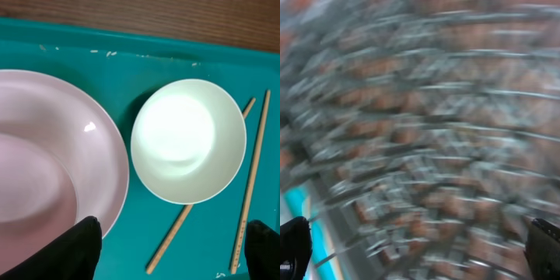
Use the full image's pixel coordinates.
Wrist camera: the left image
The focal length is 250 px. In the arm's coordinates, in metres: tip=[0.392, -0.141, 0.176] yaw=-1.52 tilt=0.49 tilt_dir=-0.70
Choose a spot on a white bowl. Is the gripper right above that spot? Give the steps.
White bowl: at (187, 140)
Where the gripper would land: (115, 157)
Gap right in the image ~ 0.081 m
Gap up in the image ~ 0.015 m
Image right, in the arm's axes = (cos(yaw), sin(yaw)) = (cos(-1.52), sin(-1.52)) = (0.051, -0.999)
Image up, in the arm's axes = (-sin(yaw), cos(yaw)) = (0.999, 0.051)
Move = gap right * image right + gap up * image up = 0.081 * (0.051, -0.999) + 0.015 * (0.999, 0.051) = (0.019, -0.080) m
Target = tip + move = (0.392, -0.141) + (0.019, -0.080) = (0.411, -0.221) m
Length of the move = sqrt(0.019**2 + (-0.080)**2) = 0.082 m
Lined up (within 0.02 m)? 0.082 >= 0.02, so no
